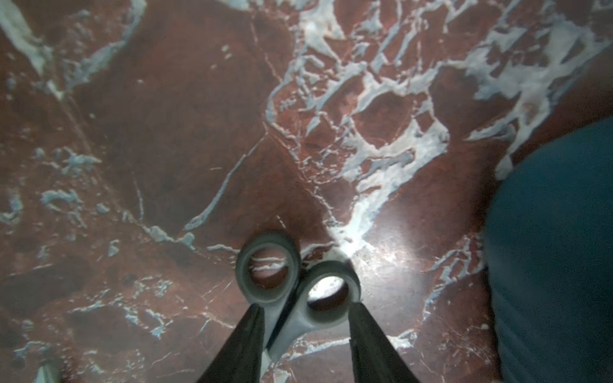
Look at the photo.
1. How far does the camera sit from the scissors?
112 mm
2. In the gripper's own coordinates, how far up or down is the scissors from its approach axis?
19 mm down
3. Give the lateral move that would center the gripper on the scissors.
8 mm to the left
